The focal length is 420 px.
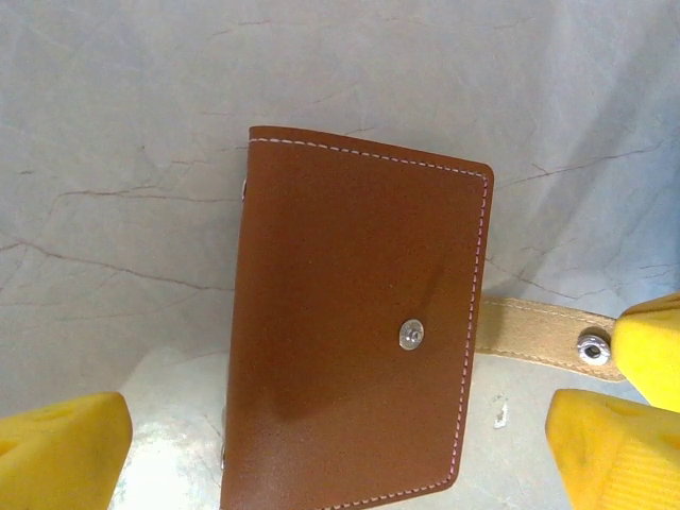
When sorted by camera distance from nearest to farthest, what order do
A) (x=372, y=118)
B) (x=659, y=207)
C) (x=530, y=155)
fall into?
(x=372, y=118), (x=530, y=155), (x=659, y=207)

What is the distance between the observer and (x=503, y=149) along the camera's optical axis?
0.481 ft

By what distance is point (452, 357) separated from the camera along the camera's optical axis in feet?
0.419

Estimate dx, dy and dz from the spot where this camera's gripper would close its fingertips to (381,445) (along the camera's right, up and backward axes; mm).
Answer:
(13, -20, -29)

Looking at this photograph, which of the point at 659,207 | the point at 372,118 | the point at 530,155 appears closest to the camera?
the point at 372,118

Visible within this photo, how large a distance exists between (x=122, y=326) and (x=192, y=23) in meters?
0.084

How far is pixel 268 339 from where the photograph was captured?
0.349 feet

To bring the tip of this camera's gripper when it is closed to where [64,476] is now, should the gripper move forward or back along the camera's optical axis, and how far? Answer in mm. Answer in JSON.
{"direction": "back", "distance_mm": 20}

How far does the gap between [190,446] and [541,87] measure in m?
0.167

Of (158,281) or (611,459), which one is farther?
(158,281)

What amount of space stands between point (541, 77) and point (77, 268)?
0.533 ft

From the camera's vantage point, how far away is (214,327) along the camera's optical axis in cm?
12.0

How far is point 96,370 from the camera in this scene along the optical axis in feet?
0.363

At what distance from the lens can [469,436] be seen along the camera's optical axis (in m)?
0.152

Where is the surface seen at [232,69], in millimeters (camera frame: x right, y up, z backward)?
(-28, 52, -115)

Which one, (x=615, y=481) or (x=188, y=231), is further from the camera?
(x=188, y=231)

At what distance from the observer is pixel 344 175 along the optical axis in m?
0.108

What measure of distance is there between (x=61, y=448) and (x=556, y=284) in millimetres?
161

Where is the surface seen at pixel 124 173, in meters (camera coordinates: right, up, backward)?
(-0.055, 0.022, -0.109)

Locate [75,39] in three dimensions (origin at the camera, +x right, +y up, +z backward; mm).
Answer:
(-64, 54, -103)

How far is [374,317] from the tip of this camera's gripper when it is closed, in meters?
0.031

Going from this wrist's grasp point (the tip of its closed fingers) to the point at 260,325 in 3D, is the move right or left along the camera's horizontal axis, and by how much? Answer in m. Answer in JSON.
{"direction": "left", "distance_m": 0.019}

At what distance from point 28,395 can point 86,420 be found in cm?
4.2

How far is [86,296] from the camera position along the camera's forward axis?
109 millimetres

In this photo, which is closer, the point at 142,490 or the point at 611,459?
the point at 611,459

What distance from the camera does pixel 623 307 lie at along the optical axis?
17.3 centimetres

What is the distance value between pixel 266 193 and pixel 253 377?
4.7 centimetres
